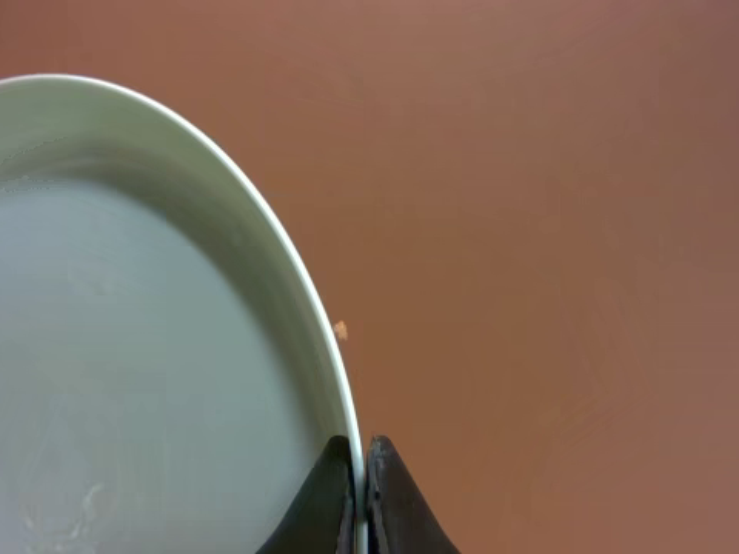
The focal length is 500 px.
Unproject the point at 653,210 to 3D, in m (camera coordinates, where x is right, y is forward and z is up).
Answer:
(0.216, 0.382, 0.051)

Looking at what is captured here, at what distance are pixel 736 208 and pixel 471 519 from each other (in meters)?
0.32

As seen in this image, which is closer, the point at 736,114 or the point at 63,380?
the point at 63,380

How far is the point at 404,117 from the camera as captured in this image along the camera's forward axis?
39.8 centimetres

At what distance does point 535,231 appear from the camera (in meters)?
0.39

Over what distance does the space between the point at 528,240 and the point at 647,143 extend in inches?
4.42

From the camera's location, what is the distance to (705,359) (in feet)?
1.25

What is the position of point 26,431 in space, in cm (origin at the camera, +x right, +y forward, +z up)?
(-9.5, 13.6, -4.3)

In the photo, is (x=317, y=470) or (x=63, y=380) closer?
(x=317, y=470)

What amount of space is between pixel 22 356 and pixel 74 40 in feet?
1.32

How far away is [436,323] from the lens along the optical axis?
40.3cm

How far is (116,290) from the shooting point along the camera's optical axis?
0.439ft

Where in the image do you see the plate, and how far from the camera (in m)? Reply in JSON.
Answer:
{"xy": [88, 339], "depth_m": 0.135}

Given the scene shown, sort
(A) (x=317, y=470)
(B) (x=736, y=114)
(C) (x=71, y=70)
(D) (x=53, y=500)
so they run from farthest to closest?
(C) (x=71, y=70), (B) (x=736, y=114), (D) (x=53, y=500), (A) (x=317, y=470)

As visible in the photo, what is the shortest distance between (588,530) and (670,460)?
83 mm

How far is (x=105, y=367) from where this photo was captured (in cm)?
13.4

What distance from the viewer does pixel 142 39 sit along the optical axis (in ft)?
1.38

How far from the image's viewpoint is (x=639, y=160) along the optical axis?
0.38 metres
